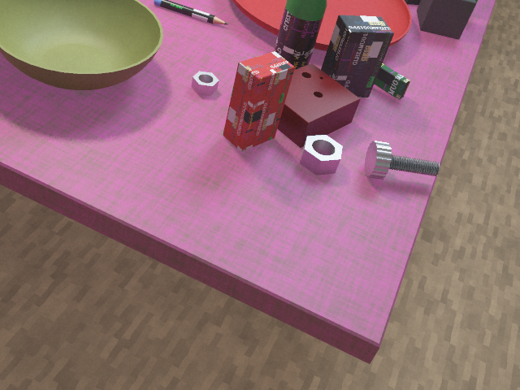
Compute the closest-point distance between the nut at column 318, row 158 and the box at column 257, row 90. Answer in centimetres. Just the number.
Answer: 3.3
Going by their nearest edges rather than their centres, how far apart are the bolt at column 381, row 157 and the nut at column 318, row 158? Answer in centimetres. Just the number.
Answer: 3.0
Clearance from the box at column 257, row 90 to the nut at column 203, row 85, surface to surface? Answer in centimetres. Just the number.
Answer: 6.0
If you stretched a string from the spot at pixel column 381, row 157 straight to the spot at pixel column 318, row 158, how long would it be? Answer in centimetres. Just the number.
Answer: 6.4
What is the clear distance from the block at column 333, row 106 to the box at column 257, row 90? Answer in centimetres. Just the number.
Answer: 1.3
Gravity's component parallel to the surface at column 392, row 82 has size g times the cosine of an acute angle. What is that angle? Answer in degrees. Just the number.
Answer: 0
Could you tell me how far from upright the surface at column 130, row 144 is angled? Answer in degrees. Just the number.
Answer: 90
